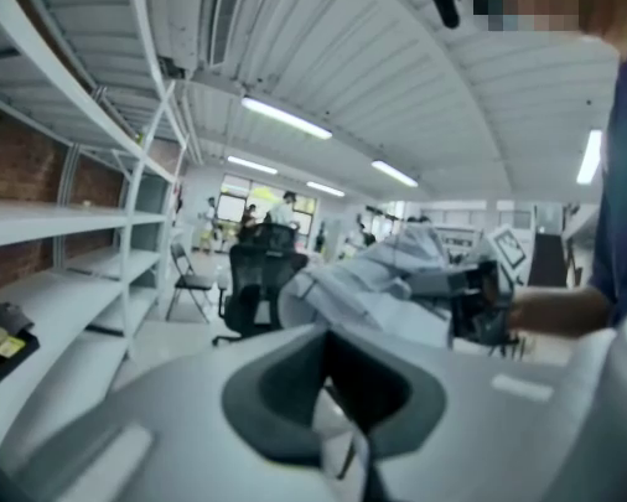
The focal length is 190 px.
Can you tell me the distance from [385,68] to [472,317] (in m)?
2.208

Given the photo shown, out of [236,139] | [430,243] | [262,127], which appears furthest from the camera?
[236,139]

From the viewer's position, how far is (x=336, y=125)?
2.493m

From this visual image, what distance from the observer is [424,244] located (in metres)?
0.210

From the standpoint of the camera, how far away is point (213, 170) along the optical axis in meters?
4.202

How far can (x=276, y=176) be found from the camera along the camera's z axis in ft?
14.155

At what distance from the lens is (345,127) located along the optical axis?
2483 millimetres

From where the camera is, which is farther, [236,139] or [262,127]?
[236,139]

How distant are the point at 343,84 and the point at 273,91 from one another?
0.942 m

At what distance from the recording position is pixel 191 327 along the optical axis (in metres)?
1.634

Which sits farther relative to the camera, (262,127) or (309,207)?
(309,207)

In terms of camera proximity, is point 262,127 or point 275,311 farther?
point 262,127

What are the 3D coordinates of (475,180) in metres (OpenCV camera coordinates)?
(3.184, -1.341, 2.765)

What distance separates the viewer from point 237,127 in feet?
9.810

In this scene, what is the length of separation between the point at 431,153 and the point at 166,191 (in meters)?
3.847

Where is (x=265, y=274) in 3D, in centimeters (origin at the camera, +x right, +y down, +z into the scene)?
(-31.1, 15.6, 120.7)

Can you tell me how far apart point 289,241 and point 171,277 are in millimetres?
2645

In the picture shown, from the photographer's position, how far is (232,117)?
2.651 m

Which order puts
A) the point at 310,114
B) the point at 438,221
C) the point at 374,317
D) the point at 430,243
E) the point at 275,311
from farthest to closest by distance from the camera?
the point at 438,221, the point at 310,114, the point at 275,311, the point at 430,243, the point at 374,317

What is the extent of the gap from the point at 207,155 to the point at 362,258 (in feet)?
17.378

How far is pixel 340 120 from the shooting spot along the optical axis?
234.8 centimetres

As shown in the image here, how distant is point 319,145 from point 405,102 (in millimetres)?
1931

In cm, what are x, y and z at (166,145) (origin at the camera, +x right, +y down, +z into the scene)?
(-172.8, -117.3, 166.3)
